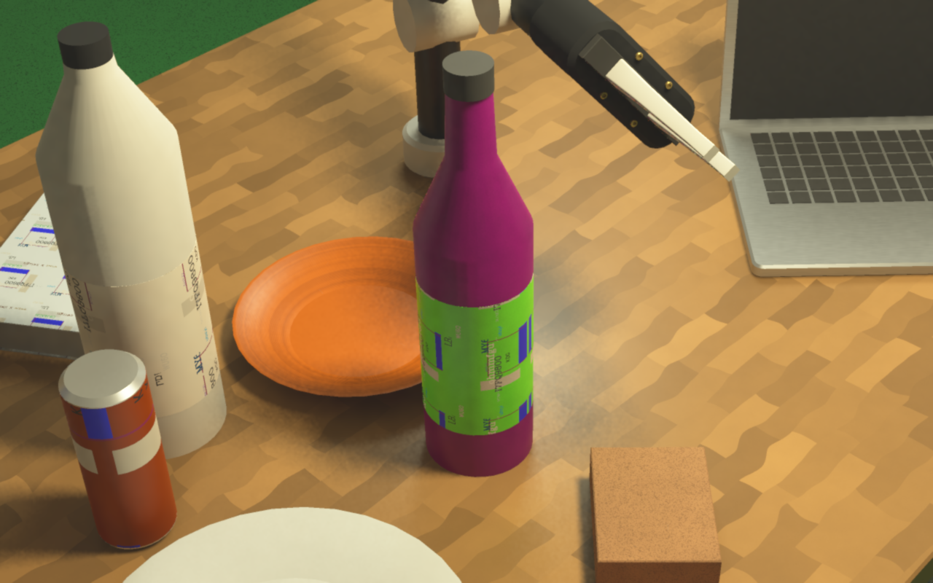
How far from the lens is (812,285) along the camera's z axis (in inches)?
44.77

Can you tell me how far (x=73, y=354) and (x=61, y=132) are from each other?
27.8cm

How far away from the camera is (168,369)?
957 millimetres

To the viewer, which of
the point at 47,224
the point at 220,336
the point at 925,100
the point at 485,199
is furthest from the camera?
the point at 925,100

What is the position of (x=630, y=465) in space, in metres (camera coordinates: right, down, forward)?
(0.109, 0.115, 0.943)

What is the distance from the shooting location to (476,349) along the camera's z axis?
0.91 m

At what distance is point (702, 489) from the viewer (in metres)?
0.92

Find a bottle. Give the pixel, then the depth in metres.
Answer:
[130,235], 0.885 metres

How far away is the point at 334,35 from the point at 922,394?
735 mm

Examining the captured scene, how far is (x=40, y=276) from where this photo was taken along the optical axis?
1.12m

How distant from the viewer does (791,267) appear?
1.14 m

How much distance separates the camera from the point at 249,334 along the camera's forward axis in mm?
1081

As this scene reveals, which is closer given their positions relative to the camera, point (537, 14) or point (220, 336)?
point (537, 14)

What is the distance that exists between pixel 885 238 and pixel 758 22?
22.8cm

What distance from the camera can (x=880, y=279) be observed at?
1141mm

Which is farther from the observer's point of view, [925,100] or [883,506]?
[925,100]

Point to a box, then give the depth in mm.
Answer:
(653,516), 907 mm

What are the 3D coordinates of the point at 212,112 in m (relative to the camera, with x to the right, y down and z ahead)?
(-0.244, -0.172, 1.371)

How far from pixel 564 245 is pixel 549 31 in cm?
31.9
